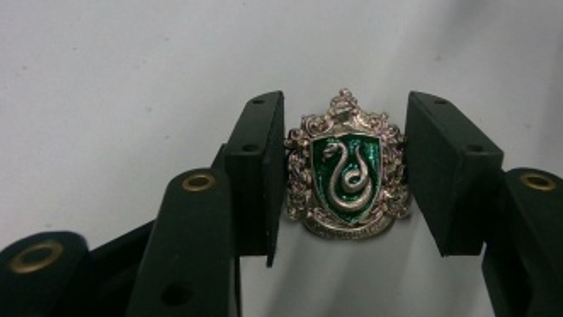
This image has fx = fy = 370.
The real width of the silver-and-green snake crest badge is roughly 3 cm.
